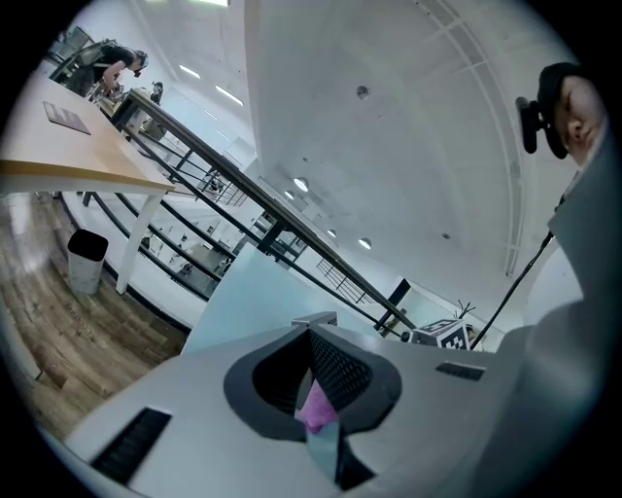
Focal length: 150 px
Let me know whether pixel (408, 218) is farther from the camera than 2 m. yes
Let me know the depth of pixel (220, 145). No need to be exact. About 3.9 m.
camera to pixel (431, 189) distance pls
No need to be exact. Pixel (431, 189) sits about 2.2 m away.
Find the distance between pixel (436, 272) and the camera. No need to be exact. Roughly 3.6 m.
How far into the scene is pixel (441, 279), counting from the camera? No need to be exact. Roughly 3.6 m from the viewpoint.
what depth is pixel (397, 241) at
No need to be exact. It's 4.1 m away.
